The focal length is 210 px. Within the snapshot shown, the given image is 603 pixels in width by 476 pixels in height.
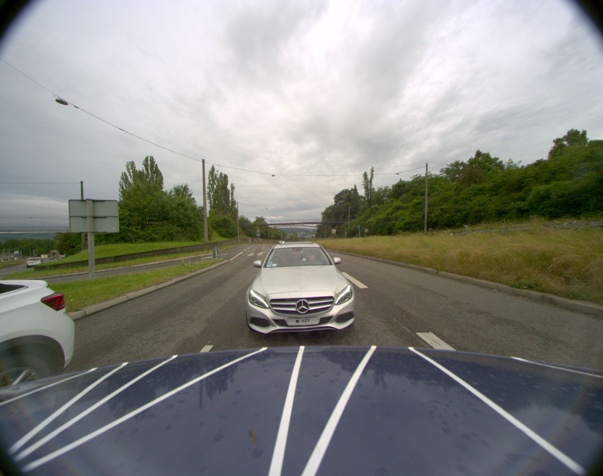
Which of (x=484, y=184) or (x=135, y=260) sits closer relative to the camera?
(x=135, y=260)

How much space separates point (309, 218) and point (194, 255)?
2228 inches

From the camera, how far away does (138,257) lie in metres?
19.8

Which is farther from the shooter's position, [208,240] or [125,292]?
[208,240]

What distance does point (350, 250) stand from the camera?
19.1 meters

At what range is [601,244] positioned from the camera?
16.1 feet

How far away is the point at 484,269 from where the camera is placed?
6600 mm

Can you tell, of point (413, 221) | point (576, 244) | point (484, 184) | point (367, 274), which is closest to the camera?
point (576, 244)

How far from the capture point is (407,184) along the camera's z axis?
2422 inches

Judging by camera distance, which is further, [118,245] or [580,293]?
[118,245]

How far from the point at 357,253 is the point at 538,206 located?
742 inches

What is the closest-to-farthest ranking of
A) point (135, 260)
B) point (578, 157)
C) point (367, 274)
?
point (367, 274)
point (135, 260)
point (578, 157)

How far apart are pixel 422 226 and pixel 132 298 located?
39.4 m

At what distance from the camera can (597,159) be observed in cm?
1985

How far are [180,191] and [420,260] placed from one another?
117 ft

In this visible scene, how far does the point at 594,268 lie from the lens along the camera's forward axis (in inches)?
173

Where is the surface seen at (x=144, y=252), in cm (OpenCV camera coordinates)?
(-1498, 118, 2006)

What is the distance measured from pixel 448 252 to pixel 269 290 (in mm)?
9067

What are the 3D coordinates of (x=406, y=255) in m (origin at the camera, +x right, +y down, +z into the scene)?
(5.28, 0.77, 10.76)

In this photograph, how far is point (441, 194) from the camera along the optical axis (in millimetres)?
40224

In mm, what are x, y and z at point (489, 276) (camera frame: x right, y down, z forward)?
(5663, 1093, 6417)

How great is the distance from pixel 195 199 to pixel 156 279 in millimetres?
29369

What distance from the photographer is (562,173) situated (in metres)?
21.1
